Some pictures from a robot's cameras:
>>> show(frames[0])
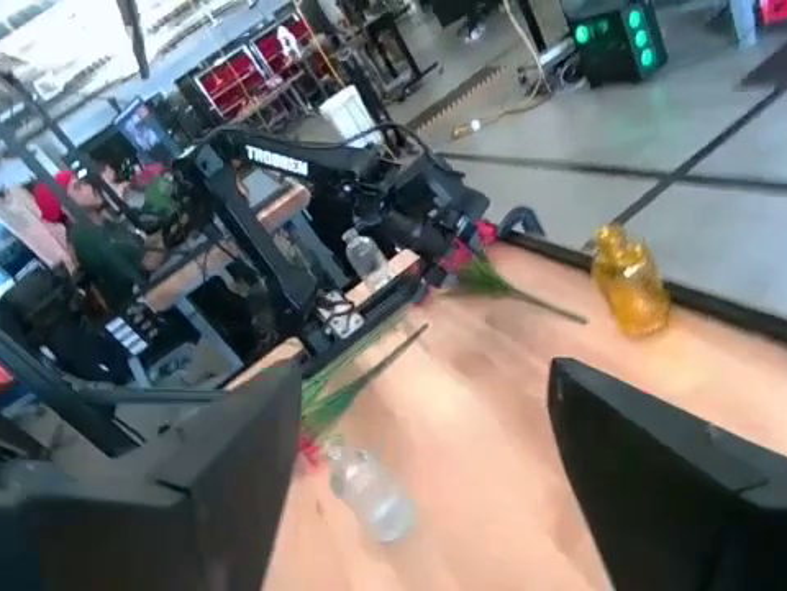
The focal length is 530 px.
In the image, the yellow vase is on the right.
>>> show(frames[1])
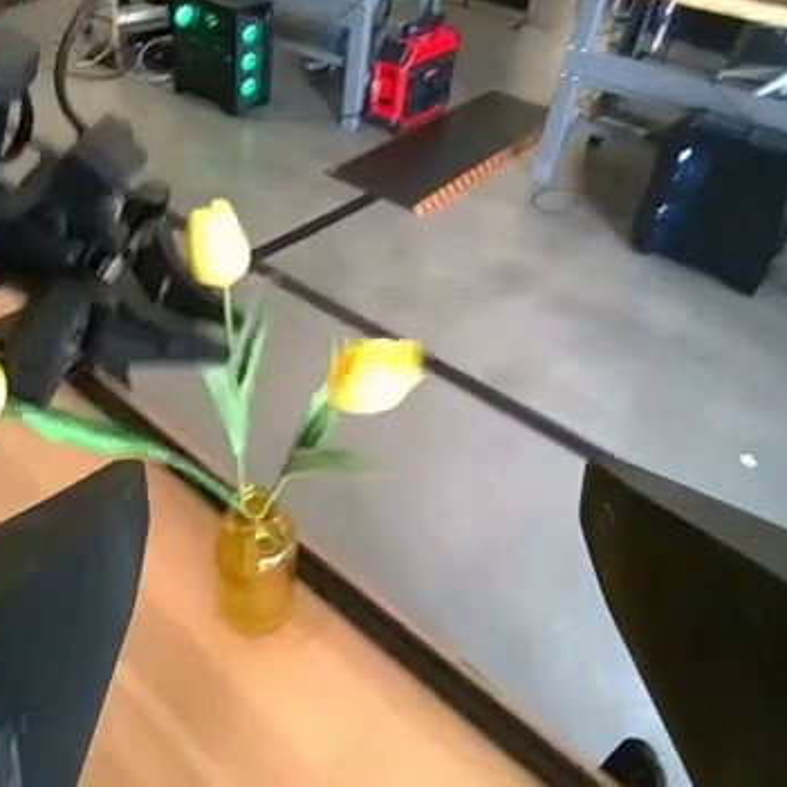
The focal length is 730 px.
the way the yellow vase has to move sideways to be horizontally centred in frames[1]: right.
